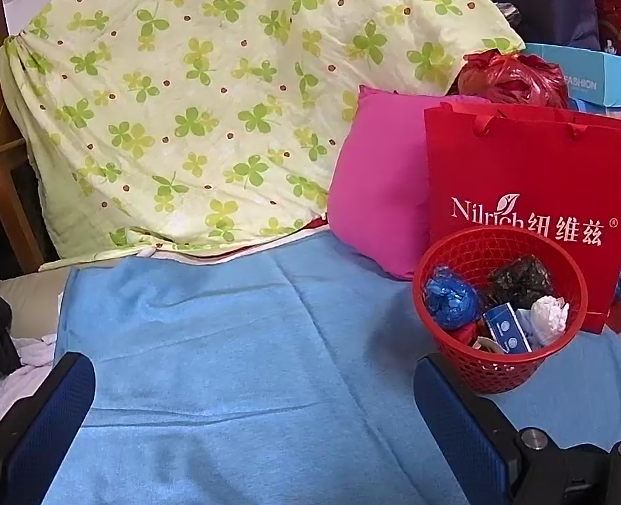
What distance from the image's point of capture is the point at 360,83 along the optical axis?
0.93 meters

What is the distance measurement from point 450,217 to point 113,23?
1103mm

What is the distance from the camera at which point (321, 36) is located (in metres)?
0.90

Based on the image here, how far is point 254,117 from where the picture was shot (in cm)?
114.5

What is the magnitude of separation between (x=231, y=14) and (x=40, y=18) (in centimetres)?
64.4

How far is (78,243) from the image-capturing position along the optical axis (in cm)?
112.2

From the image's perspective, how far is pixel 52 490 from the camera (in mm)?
389

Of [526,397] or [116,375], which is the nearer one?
[526,397]

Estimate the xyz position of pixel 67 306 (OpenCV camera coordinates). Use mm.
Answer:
(-542, 126, 755)

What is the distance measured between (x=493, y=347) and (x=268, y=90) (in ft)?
3.26

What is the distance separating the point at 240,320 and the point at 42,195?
2.820 feet

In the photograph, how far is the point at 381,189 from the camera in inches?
29.08

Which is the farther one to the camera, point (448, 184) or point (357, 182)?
point (357, 182)

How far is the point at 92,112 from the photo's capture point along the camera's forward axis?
3.274 ft

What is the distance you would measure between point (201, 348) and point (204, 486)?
0.29 metres

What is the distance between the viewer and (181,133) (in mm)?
1103

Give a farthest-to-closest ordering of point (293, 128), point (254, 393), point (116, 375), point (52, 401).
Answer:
point (293, 128) → point (116, 375) → point (254, 393) → point (52, 401)

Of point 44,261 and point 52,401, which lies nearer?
point 52,401

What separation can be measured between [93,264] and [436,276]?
31.38 inches

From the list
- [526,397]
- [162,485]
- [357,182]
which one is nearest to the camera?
[162,485]

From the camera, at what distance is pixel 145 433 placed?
1.624 feet

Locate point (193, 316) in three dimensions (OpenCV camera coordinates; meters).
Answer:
(-0.234, 0.130, 0.757)

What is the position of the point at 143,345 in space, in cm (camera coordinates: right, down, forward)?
(-31.8, 18.2, 69.1)
